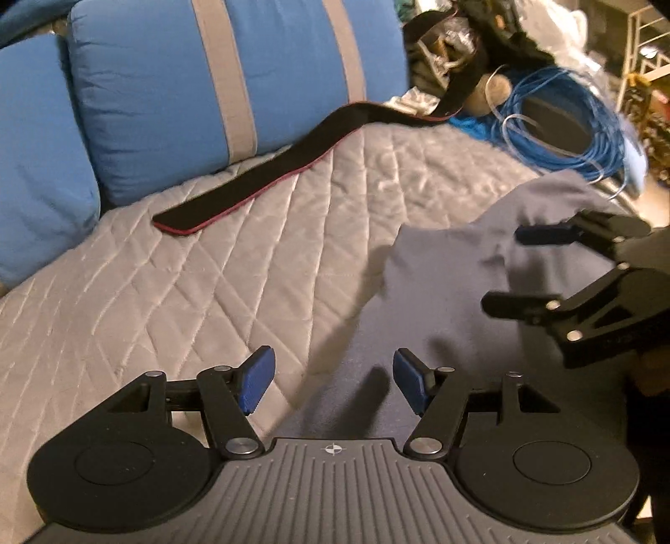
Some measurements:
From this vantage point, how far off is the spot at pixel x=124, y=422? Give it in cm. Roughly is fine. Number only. 6
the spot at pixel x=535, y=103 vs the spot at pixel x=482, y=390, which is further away spot at pixel x=535, y=103
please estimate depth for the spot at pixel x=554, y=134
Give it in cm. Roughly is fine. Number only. 47
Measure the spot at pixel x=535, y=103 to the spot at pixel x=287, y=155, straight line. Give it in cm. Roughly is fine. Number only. 55
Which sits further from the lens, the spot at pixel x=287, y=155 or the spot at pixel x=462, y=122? spot at pixel x=462, y=122
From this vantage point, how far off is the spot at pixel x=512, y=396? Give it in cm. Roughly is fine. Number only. 7
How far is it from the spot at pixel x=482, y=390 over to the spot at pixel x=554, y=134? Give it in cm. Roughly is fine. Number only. 67
